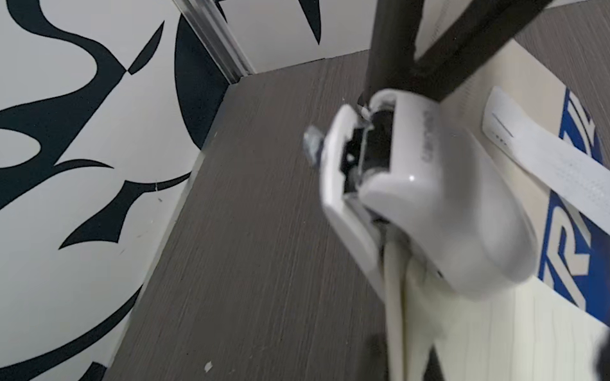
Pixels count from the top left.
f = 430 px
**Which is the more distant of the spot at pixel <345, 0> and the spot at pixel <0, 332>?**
The spot at pixel <345, 0>

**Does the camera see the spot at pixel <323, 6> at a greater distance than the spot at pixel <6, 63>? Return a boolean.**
True

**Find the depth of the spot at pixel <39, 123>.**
45.2 cm

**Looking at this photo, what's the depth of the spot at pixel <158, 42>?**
58.7 cm

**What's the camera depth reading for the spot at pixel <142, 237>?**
54.7 cm

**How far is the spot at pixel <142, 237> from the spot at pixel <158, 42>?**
23.2 cm

